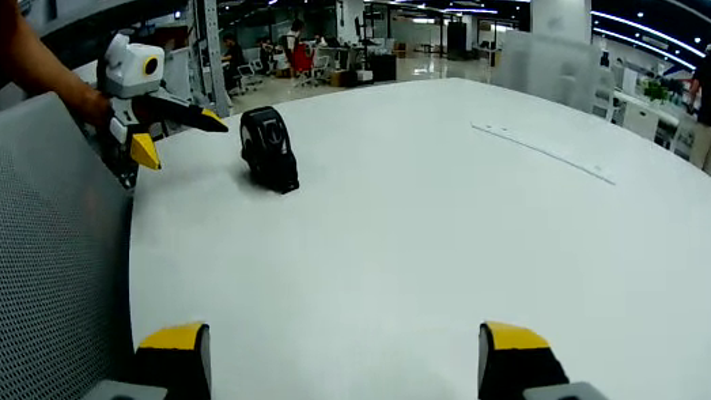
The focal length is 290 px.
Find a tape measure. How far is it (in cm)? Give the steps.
Position in the image: (268, 148)
Edges: (254, 108), (278, 191)
Size in pixels = sqrt((278 - 254)**2 + (191 - 108)**2) = 86 px
Actual size ~ 10.1 cm
Depth = focal length * actual size / size in pixels = 290 * 10.1 / 86 = 34.1 cm
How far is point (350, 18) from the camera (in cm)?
529.9
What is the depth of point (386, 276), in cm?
20.9
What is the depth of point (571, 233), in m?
0.23
